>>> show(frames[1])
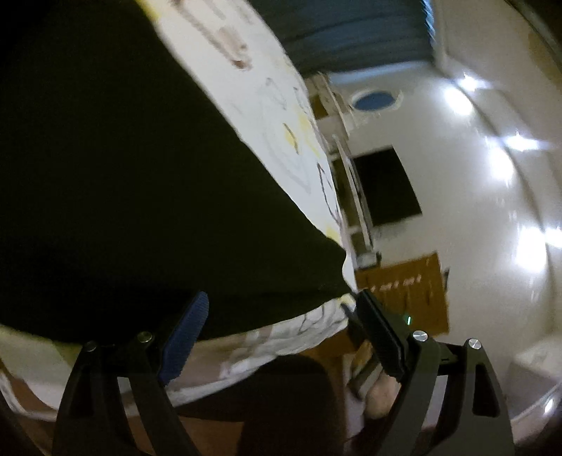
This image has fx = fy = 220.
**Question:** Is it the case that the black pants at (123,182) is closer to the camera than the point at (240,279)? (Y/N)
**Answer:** Y

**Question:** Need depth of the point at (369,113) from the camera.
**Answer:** approximately 2.40 metres

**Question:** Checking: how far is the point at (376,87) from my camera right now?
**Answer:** approximately 2.48 metres

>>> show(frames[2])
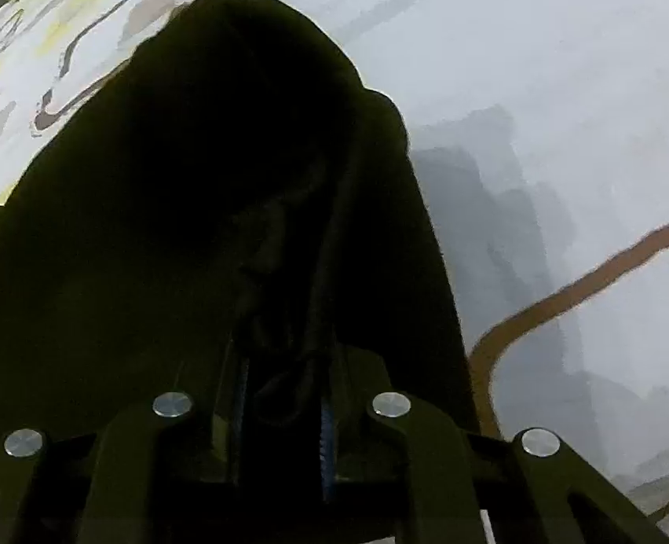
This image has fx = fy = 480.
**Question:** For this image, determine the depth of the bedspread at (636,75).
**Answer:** approximately 0.17 metres

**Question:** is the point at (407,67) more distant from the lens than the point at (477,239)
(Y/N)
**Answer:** Y

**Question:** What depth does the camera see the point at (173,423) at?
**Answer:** approximately 0.07 metres

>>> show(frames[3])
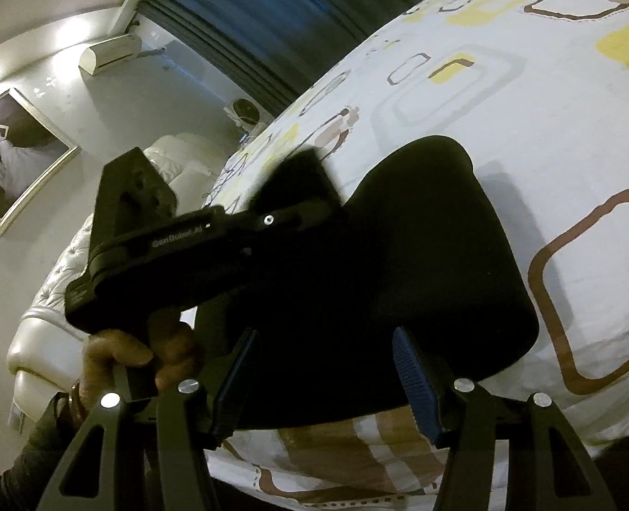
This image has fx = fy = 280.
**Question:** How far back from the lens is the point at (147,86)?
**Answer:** approximately 2.08 metres

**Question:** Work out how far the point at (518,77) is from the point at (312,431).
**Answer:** approximately 0.42 metres

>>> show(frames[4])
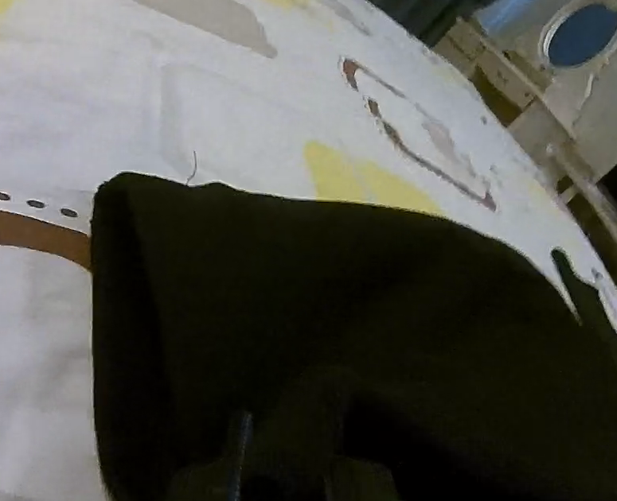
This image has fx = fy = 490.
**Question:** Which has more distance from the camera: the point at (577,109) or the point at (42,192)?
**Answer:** the point at (577,109)

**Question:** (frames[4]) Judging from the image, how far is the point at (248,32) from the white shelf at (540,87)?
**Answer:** approximately 2.84 metres

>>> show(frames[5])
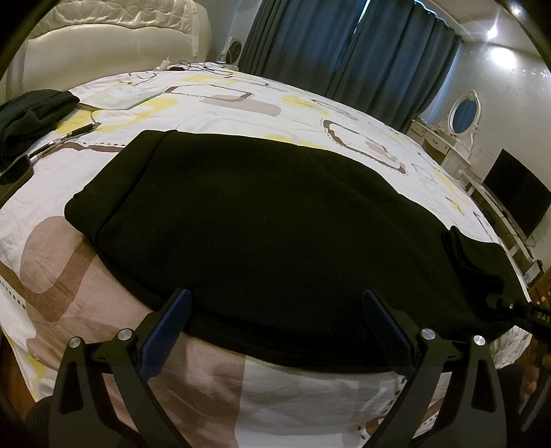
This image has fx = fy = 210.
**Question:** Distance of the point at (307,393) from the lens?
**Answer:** approximately 0.09 metres

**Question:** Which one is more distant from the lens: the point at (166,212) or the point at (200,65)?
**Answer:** the point at (200,65)

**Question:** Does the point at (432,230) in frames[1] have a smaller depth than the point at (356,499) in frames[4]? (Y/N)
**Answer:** N

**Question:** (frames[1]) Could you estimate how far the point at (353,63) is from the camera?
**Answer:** approximately 2.39 metres

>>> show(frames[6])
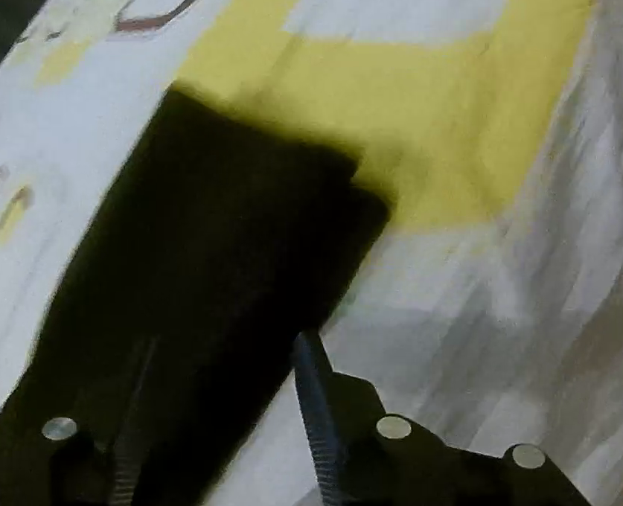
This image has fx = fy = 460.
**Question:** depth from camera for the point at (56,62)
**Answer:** approximately 0.53 metres

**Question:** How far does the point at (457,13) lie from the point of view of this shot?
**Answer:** approximately 0.15 metres

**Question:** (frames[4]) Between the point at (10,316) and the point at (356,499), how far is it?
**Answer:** approximately 0.11 metres

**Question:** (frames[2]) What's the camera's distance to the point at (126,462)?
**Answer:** approximately 0.06 metres

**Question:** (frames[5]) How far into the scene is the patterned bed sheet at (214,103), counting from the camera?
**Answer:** approximately 0.41 metres

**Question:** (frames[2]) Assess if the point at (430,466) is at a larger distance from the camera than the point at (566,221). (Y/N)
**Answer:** N

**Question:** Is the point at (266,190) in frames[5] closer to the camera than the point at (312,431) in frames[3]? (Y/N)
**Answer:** Y

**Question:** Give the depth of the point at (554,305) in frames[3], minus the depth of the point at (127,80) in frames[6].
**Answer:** -0.20 metres

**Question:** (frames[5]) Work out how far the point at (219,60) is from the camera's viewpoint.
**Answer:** approximately 1.80 metres

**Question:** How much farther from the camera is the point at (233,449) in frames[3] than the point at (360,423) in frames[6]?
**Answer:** 0.19 metres

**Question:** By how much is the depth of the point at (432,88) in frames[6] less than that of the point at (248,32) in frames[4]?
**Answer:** 0.31 metres

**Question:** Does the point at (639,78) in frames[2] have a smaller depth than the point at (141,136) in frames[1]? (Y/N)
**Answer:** N

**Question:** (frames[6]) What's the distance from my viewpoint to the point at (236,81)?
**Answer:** approximately 0.21 metres

